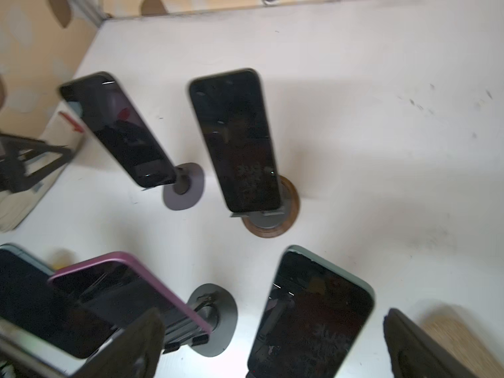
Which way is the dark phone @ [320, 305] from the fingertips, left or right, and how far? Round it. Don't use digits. right by four centimetres
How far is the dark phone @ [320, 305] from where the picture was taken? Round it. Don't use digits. sixteen centimetres
